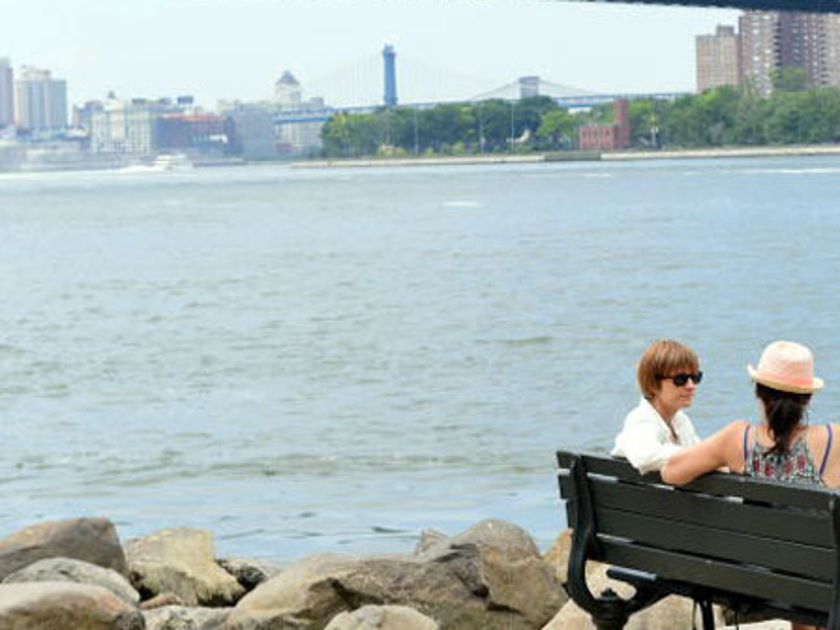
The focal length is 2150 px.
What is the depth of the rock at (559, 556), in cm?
752.7
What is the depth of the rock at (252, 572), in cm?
800.0
